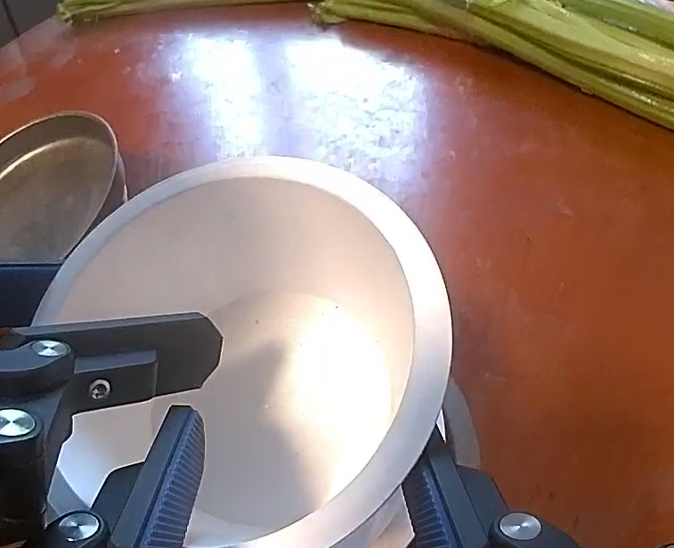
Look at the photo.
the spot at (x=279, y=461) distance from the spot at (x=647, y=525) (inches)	5.8
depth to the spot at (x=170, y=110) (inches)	15.8
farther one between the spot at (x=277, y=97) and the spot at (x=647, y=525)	spot at (x=277, y=97)
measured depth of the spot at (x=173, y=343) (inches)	4.7
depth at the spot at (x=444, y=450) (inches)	4.0
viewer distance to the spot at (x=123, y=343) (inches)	4.3
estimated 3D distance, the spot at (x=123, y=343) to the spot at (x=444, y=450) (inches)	2.7
